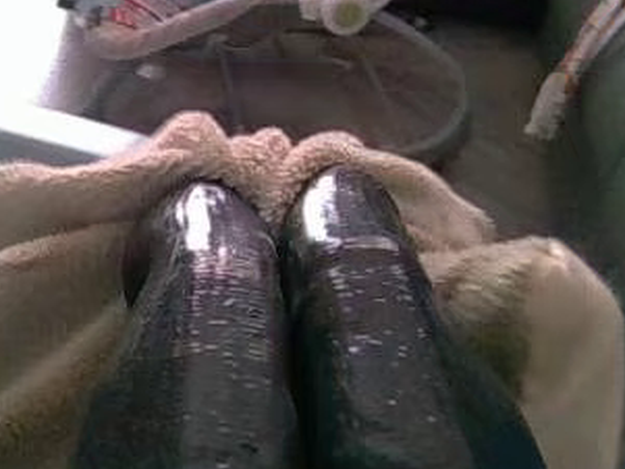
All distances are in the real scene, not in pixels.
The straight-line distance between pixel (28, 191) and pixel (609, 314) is 7 centimeters.
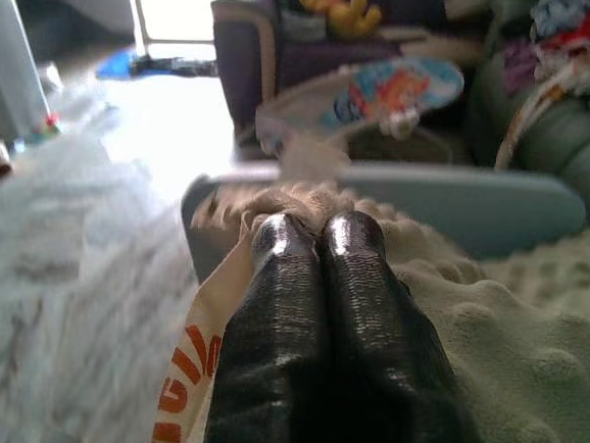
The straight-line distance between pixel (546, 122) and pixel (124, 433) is 119 centimeters.
